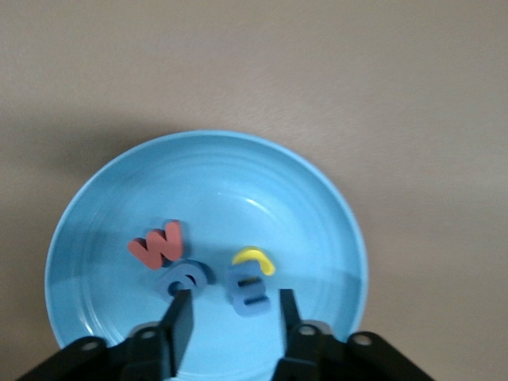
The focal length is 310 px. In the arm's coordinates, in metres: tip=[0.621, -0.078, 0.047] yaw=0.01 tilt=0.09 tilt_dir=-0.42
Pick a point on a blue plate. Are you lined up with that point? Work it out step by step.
Blue plate: pixel (239, 190)
Spot straight below the gripper: (233, 274)
Offset right in the image ≈ 0.005 m
Offset up in the image ≈ 0.054 m
Image right, in the arm's axes = (cos(yaw), sin(yaw)) = (cos(0.01), sin(0.01)) = (1.000, 0.010)
Image up, in the arm's axes = (-sin(yaw), cos(yaw)) = (-0.010, 1.000)
Move = offset right * image right + offset up * image up = 0.005 * (1.000, 0.010) + 0.054 * (-0.010, 1.000) = (0.004, 0.054) m
Goal = tip + move = (0.621, -0.078) + (0.004, 0.054) = (0.625, -0.024) m
Distance to move = sqrt(0.004^2 + 0.054^2) = 0.054 m
Lined up (within 0.02 m)? 0.054 >= 0.02, so no
